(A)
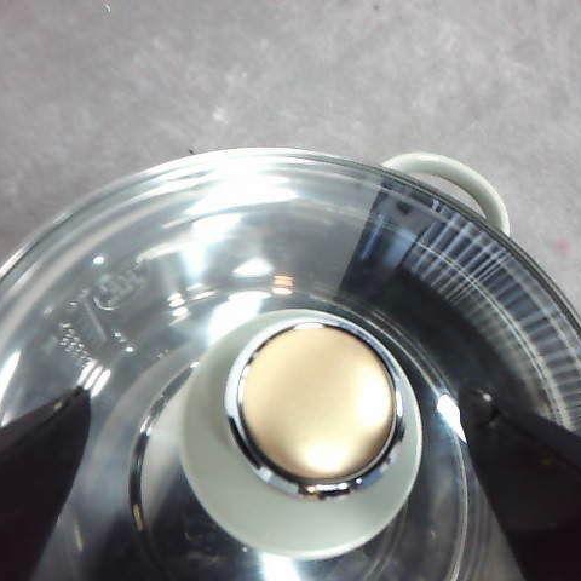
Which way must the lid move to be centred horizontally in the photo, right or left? Right
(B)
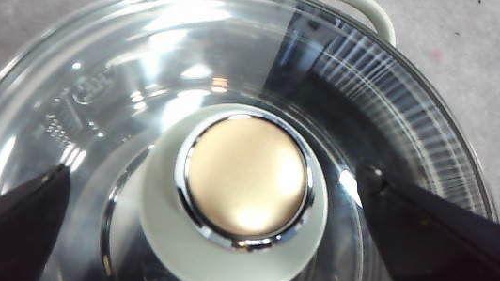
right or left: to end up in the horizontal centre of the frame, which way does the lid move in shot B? Right
